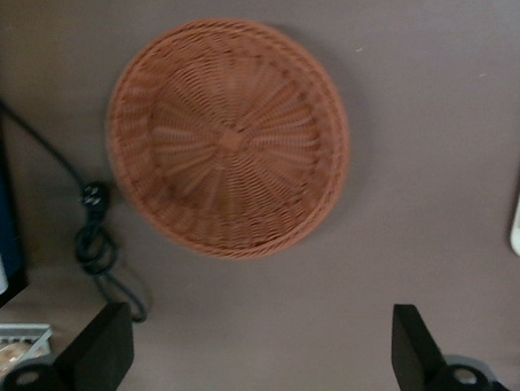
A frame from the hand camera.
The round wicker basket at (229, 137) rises 6 centimeters from the tabletop.
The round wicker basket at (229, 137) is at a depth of 57 centimeters.
